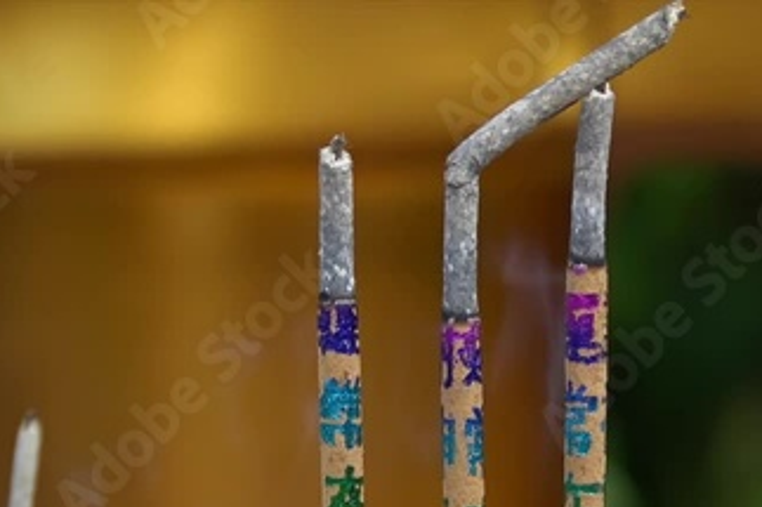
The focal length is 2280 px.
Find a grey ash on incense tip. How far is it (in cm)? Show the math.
Position in the image: (590, 178)
Edges: (586, 262), (598, 90)
Span in pixels = √((598 − 586)² + (262 − 90)²) = 172 px
Real span ≈ 3.4 cm
Depth = focal length × real span ÷ span in pixels = 2280 × 3.4 ÷ 172 = 45.1 cm
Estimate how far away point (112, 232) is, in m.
0.497
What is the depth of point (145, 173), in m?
0.494
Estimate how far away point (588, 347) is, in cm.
45.2
